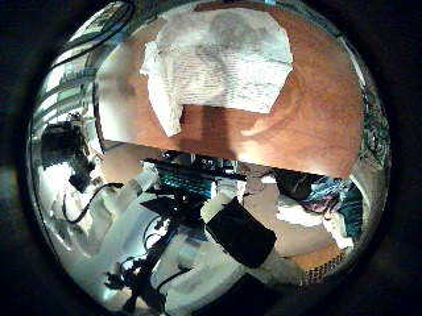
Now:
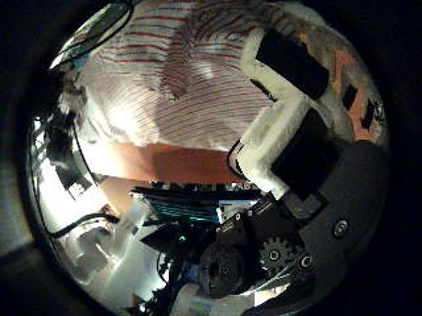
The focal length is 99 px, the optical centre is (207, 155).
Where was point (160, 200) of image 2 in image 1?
[167, 170]
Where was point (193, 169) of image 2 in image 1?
[207, 145]
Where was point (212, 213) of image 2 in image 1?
[208, 187]
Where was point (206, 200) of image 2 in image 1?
[205, 174]
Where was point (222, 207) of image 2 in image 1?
[216, 181]
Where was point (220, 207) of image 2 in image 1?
[215, 181]
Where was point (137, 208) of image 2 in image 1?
[145, 175]
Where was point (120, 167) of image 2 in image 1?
[147, 137]
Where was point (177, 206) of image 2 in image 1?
[181, 176]
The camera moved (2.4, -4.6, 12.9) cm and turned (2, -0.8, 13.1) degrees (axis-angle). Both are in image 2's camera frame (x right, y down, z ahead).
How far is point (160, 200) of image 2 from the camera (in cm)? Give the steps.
Match in image 1: (167, 170)
Lens distortion: too large to triangulate
Depth by eye ~ 37.3 cm
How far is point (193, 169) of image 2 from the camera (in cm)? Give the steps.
Match in image 1: (207, 145)
Lens distortion: small
With the camera's turn undone = (207, 145) rotated by (-2, 0.8, -13.1) degrees = (207, 149)
Disparity in y = 149 - 169 = -20 px
Pixels from centre = 149 - 155 = -6 px
Depth = (focal length * move down - pixels from centre * move ahead) / disparity = (99 * (-4.6) - (-6) * 12.9) / (-20) = (-455.4 - (-77.4)) / (-20) = -378 / (-20) = 18.9 cm
